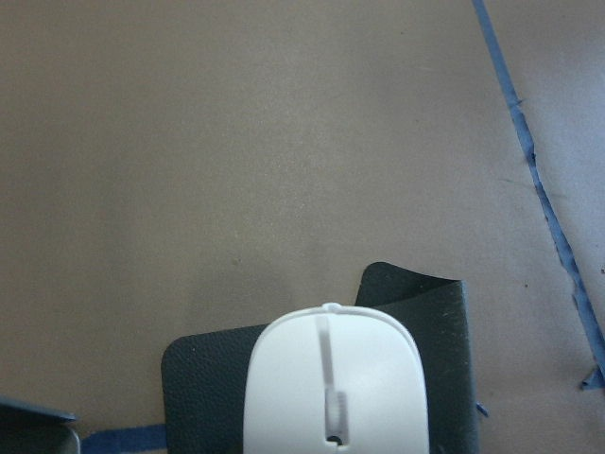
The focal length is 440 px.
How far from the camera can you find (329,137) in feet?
0.87

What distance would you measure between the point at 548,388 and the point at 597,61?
262 mm

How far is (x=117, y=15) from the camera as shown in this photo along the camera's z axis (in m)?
0.27

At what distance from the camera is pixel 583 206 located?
280 mm

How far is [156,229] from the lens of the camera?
223 mm

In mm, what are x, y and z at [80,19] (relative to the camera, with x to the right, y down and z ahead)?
(-134, -127, 265)

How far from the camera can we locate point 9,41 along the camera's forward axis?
0.821 ft

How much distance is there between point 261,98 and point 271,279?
114 millimetres

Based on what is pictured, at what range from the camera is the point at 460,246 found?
252mm

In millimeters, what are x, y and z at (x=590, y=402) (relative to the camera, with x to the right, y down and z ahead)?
(150, 90, 229)

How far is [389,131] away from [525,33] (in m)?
0.16

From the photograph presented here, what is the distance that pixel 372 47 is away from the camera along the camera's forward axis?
11.84 inches

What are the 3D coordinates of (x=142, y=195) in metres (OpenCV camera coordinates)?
(-0.083, -0.018, 0.228)

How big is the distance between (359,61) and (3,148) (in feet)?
0.71

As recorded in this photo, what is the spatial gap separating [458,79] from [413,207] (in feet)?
0.37

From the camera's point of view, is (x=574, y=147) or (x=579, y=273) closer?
(x=579, y=273)

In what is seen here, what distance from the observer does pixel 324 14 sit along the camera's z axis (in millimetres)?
305

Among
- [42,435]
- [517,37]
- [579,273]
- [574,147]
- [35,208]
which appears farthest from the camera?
[517,37]

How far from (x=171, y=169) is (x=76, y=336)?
95 millimetres

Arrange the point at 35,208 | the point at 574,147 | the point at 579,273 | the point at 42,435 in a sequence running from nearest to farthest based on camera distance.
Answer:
the point at 42,435
the point at 35,208
the point at 579,273
the point at 574,147

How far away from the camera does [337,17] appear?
0.31 m

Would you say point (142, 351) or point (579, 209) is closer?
point (142, 351)

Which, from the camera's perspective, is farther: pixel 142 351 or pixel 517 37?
pixel 517 37
